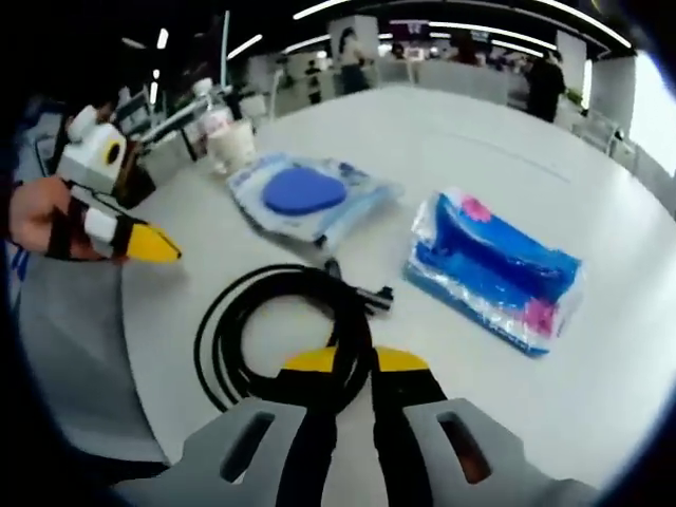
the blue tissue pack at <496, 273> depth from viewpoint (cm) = 13.3
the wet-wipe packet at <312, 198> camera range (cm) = 21.6
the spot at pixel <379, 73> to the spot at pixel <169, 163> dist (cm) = 256.1
